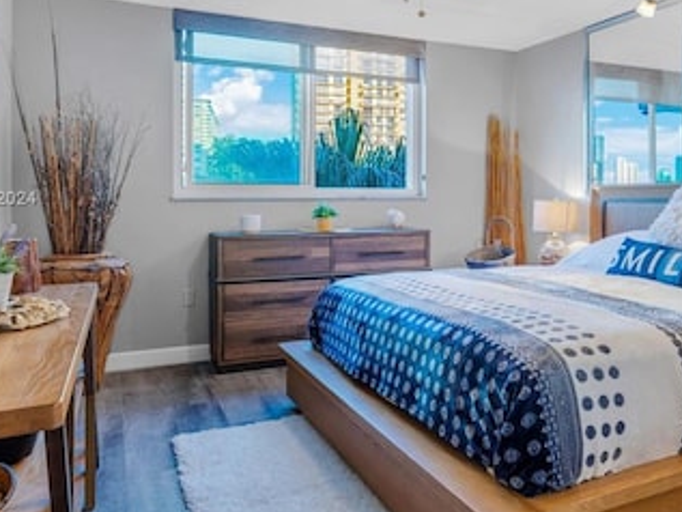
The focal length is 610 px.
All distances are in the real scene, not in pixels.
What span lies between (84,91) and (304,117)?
57.6 inches

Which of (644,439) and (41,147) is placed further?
(41,147)

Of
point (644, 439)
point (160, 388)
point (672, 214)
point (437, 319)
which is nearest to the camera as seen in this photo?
point (644, 439)

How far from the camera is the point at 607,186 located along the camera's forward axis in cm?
414

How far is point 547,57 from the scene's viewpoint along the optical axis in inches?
189

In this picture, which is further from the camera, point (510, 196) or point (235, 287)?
point (510, 196)

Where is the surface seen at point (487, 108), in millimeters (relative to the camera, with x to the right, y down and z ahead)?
(1307, -1312, 5229)

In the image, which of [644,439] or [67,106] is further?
[67,106]

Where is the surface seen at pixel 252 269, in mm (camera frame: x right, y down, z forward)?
(-550, 76, 4280)

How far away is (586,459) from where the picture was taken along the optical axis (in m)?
1.66

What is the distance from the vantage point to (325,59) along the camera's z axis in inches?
189

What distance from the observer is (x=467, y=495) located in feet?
5.53

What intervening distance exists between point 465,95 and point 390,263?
1.70m

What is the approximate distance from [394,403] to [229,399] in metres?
1.61

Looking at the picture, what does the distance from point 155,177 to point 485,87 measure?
9.11ft

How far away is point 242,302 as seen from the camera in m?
4.26

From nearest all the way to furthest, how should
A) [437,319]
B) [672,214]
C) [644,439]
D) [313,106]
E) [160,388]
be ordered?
1. [644,439]
2. [437,319]
3. [672,214]
4. [160,388]
5. [313,106]

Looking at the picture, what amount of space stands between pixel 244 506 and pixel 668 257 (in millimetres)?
2154

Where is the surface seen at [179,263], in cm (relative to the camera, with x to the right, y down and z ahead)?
(-107, 3, 454)

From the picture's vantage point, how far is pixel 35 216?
13.9 ft

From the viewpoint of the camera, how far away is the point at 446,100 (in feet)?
16.7

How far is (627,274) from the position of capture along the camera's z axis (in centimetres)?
301

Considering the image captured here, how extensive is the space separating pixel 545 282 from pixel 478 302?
2.24ft
